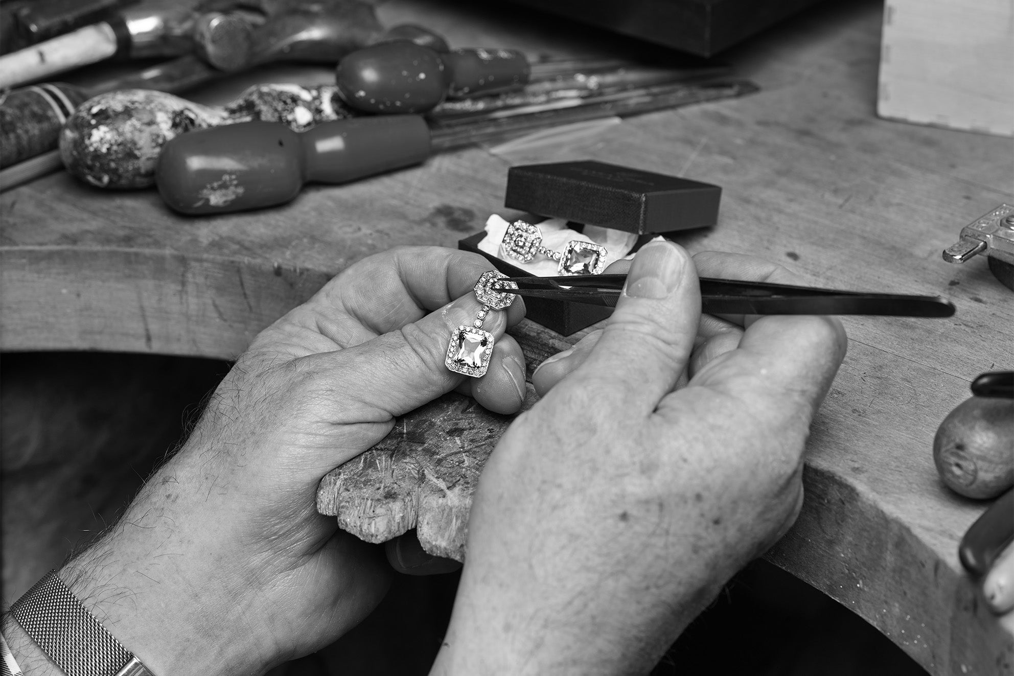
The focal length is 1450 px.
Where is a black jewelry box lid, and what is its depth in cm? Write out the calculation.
Pixel: (612, 196)
Endpoints: (508, 184), (717, 209)
Apparent size = √((717 - 508)² + (209 - 184)²) = 210 px
Physical size ≈ 7.6 cm
Depth = focal length · physical size / apparent size = 1450 · 7.6 / 210 = 52.5 cm
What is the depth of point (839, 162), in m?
0.617
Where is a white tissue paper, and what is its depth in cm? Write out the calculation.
Pixel: (556, 242)
Endpoints: (479, 242), (635, 242)
Apparent size = 635 - 479 = 156 px
Physical size ≈ 5.6 cm
Depth = focal length · physical size / apparent size = 1450 · 5.6 / 156 = 52.1 cm
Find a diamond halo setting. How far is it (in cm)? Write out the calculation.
Pixel: (474, 336)
Endpoints: (460, 373), (500, 273)
Apparent size = √((500 - 460)² + (373 - 273)²) = 108 px
Physical size ≈ 3.4 cm
Depth = focal length · physical size / apparent size = 1450 · 3.4 / 108 = 45.6 cm
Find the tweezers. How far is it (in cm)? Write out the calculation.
Pixel: (738, 295)
Endpoints: (491, 287), (953, 307)
Apparent size = √((953 - 491)² + (307 - 287)²) = 462 px
Physical size ≈ 13.5 cm
Depth = focal length · physical size / apparent size = 1450 · 13.5 / 462 = 42.4 cm
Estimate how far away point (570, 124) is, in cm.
66.0
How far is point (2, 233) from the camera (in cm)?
58.1
